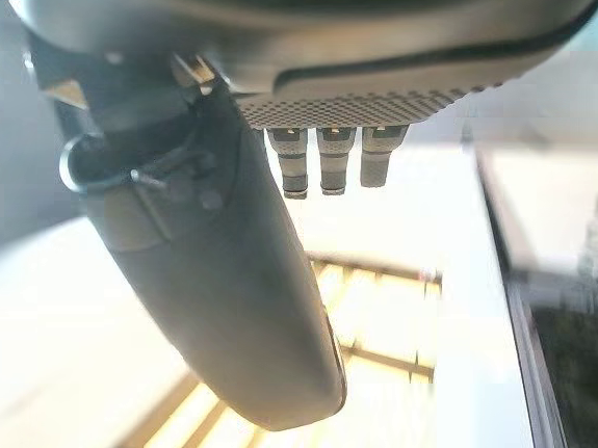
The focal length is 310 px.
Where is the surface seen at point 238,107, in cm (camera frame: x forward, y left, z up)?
(6.2, 1.2, 2.2)

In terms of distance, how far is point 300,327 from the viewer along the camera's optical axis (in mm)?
80

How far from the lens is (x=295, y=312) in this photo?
77 mm

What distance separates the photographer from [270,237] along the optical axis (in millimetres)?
68

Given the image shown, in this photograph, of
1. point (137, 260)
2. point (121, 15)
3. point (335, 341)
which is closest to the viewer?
point (121, 15)

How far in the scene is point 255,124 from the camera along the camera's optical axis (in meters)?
0.080

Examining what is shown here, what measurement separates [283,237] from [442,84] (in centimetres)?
4.6

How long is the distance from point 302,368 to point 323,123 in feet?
0.225

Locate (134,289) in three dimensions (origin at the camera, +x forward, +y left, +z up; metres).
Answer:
(0.072, 0.038, -0.015)

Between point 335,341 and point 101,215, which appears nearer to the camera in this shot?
point 101,215

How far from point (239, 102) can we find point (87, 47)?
26 mm

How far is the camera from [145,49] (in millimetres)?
47

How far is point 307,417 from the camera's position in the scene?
0.096 m

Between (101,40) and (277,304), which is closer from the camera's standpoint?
(101,40)

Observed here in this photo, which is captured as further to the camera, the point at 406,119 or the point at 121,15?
the point at 406,119

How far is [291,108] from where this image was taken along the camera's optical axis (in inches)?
2.91

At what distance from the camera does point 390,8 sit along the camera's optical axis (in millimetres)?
50

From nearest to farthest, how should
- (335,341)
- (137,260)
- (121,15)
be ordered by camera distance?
(121,15) → (137,260) → (335,341)

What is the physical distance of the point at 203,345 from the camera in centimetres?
7.6

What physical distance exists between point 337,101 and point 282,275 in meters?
0.041

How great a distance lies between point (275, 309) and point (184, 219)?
0.097 feet

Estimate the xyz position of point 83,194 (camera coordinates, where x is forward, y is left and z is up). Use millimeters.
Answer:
(64, 43, 6)

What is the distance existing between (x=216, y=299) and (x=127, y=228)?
23mm
